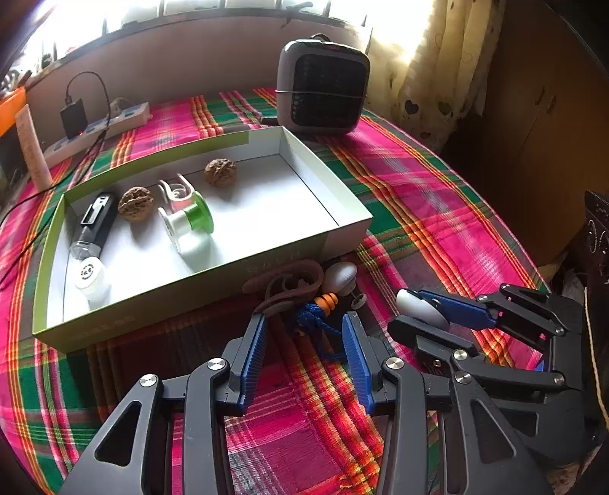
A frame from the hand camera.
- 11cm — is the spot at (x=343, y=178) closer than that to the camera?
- no
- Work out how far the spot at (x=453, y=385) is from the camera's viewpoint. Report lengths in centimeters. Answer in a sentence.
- The estimated depth of the spot at (x=453, y=385) from the camera is 6.0cm.
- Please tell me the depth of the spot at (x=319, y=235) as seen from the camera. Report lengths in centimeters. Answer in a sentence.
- The spot at (x=319, y=235) lies at roughly 13.2cm from the camera.
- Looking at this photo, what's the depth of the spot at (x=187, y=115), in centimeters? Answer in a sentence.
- The camera is separated from the spot at (x=187, y=115) by 30.3cm.
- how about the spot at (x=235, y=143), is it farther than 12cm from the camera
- yes
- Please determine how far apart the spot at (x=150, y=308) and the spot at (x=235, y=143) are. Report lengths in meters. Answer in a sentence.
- In the real scene, the spot at (x=150, y=308) and the spot at (x=235, y=143) are separated by 0.172m, point to point.
